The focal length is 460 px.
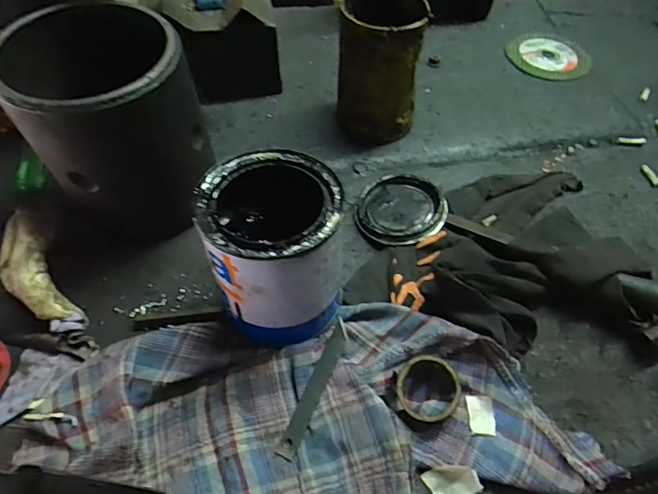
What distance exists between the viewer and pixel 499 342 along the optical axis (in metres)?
0.28

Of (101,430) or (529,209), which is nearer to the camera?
(101,430)

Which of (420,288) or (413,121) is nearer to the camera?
(420,288)

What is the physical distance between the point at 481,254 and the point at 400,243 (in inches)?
2.68

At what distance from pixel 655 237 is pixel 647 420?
16.9 cm

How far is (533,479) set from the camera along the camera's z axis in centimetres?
25.6

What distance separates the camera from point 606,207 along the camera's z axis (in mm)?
393

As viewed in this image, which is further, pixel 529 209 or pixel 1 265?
pixel 529 209

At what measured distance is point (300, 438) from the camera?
0.29 m

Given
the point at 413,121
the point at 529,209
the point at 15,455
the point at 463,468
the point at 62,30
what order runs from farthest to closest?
1. the point at 413,121
2. the point at 529,209
3. the point at 62,30
4. the point at 15,455
5. the point at 463,468

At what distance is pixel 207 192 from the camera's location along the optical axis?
274mm

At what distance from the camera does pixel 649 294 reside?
0.987 ft

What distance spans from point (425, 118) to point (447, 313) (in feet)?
0.77

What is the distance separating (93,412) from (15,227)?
0.14 m

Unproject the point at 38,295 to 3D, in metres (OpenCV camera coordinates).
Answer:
(-0.186, 0.031, 0.318)

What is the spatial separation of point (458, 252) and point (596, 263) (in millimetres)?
102

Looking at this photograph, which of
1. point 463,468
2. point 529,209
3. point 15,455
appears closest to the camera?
point 463,468

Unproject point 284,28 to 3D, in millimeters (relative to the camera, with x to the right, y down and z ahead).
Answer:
(-51, -258, 554)

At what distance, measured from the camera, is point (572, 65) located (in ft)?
1.71

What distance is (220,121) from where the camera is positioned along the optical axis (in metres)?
0.46

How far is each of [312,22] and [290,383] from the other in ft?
1.43

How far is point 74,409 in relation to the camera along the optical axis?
29.7 centimetres

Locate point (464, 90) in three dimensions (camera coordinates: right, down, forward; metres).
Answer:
(0.150, -0.172, 0.497)
